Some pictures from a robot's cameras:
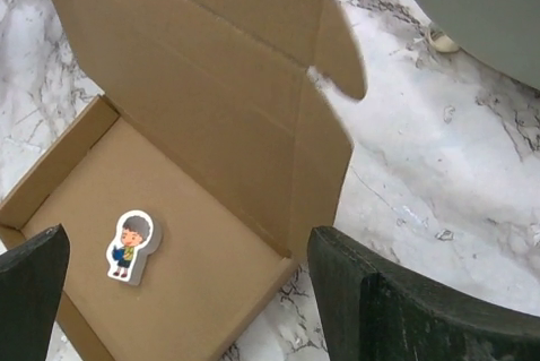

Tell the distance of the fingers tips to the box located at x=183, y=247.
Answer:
0.169 metres
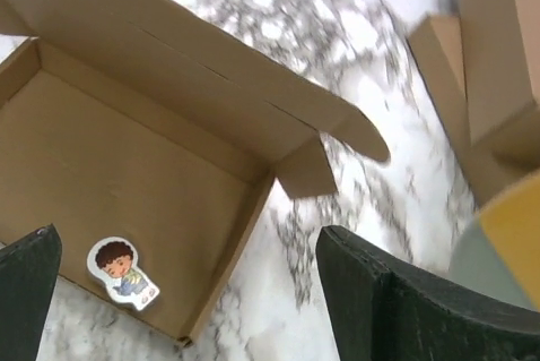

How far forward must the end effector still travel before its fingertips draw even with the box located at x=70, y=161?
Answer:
0.131 metres
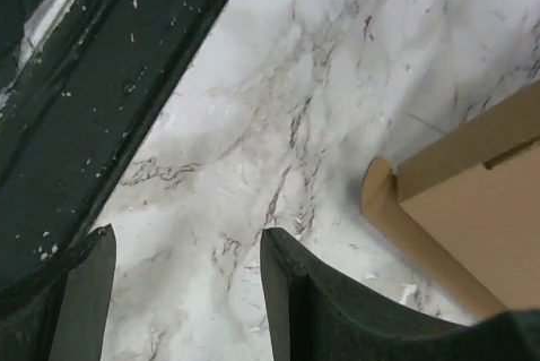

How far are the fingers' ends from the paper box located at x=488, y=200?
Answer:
0.139 metres
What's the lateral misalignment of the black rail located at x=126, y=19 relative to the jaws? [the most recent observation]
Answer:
0.034 metres left
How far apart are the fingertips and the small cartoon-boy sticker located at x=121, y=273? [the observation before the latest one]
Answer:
0.139 metres
